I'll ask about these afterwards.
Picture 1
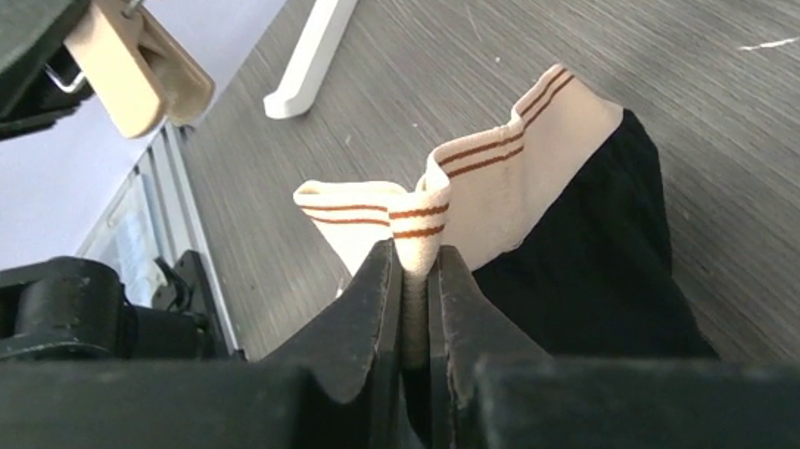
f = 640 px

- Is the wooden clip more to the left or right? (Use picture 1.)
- left
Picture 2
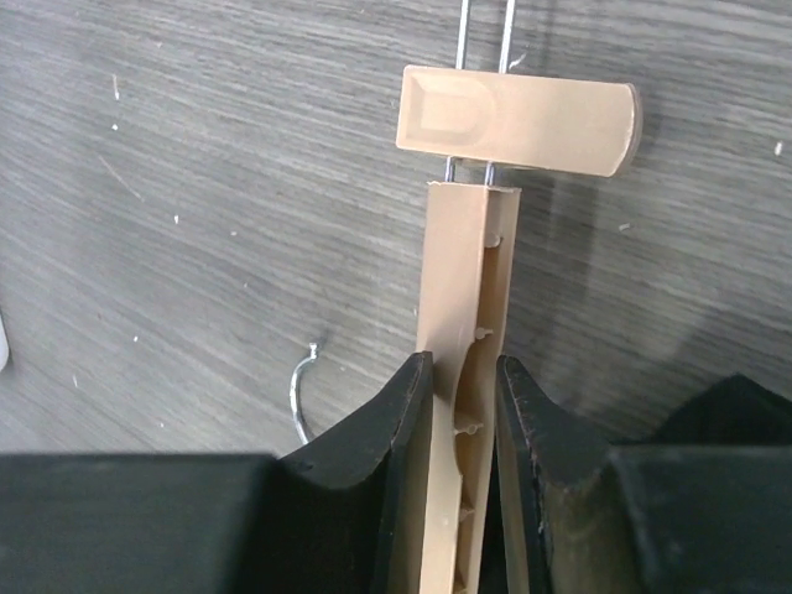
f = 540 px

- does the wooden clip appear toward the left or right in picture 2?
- right
